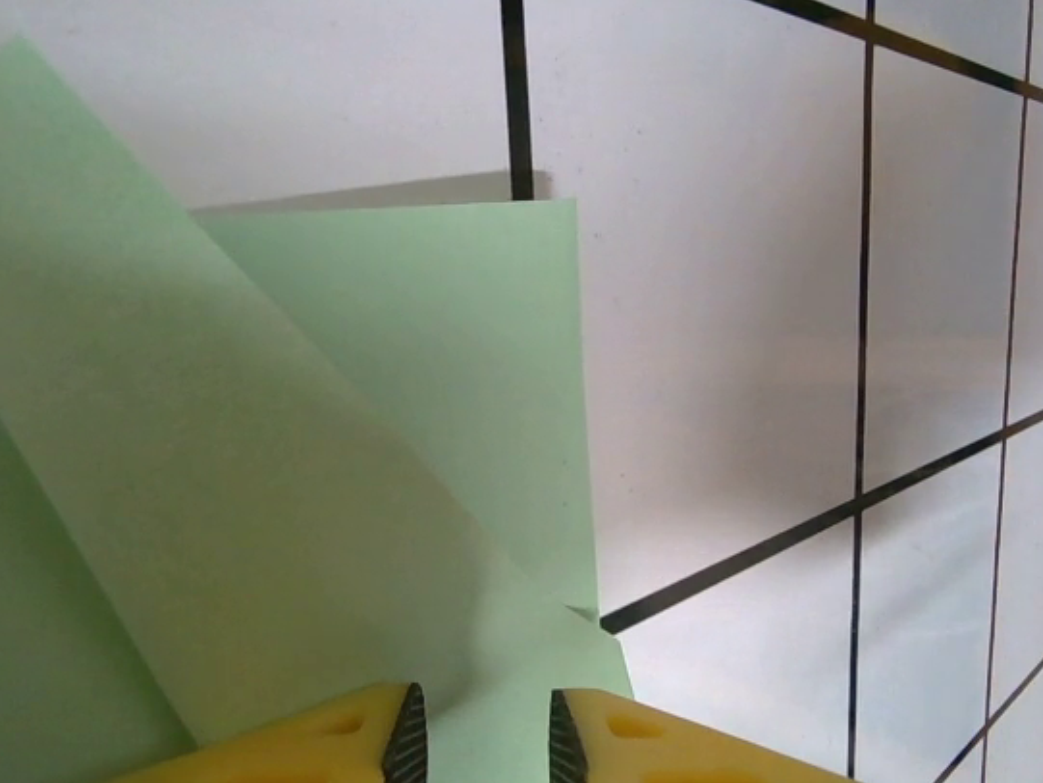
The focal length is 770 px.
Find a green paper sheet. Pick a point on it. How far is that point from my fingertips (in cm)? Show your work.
Where the fingertips would meet: pixel (486, 721), depth ≈ 9.4 cm
Green paper sheet: pixel (274, 546), depth ≈ 8.2 cm
Forward = object depth − fingertip depth = 8.2 − 9.4 = -1.2 cm
Right of the fingertips ≈ -2.3 cm
Down from the fingertips ≈ -2.3 cm
Straight-line distance = √(forward² + right² + down²) = √((-1.2)² + (-2.3)² + (-2.3)²) = 3.5 cm
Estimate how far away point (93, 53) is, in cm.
6.7
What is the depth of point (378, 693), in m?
0.087
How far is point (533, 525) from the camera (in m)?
0.107
